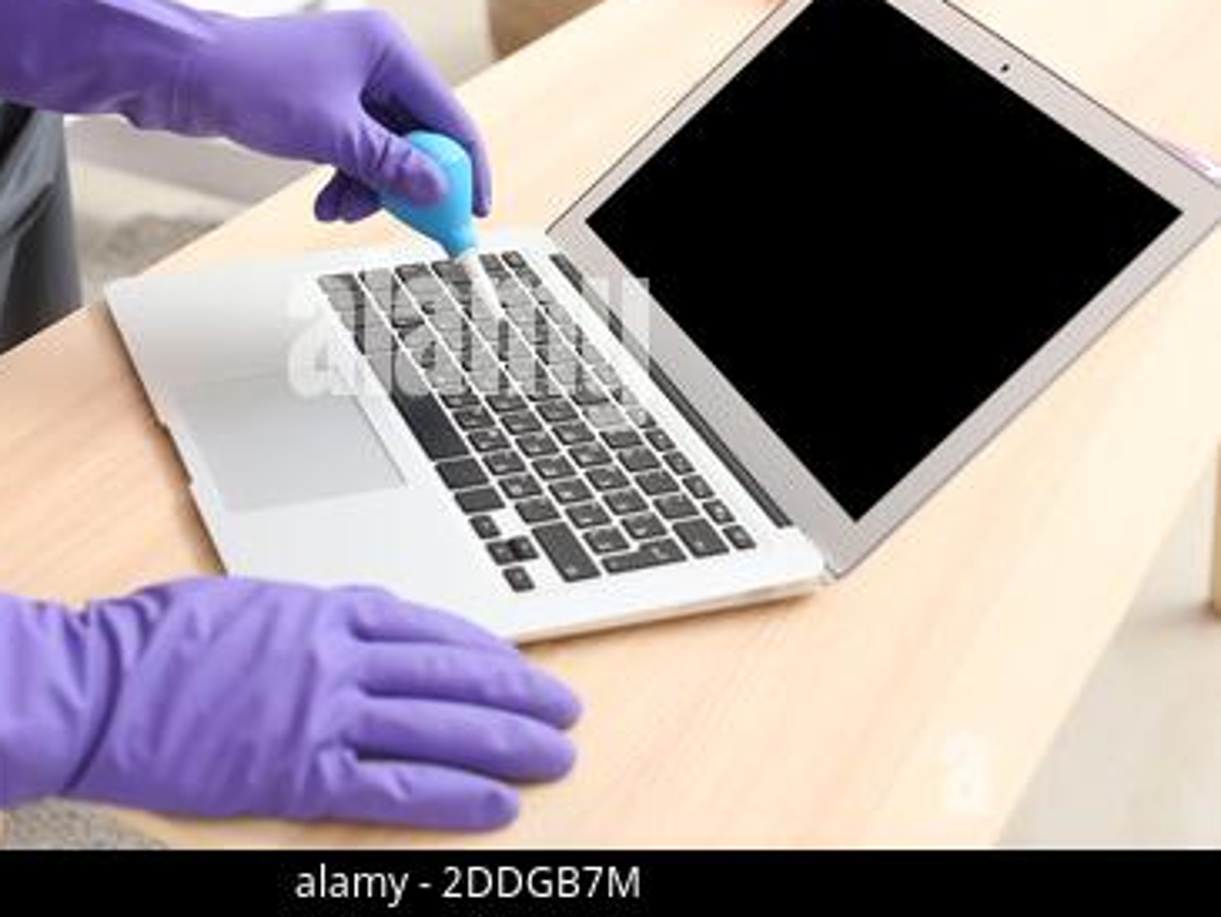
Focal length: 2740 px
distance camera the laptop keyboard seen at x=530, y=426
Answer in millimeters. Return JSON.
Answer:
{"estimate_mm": 1170}
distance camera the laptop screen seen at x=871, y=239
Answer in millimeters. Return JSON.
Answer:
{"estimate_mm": 1184}
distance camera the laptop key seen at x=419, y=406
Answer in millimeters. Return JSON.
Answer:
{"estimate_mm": 1186}
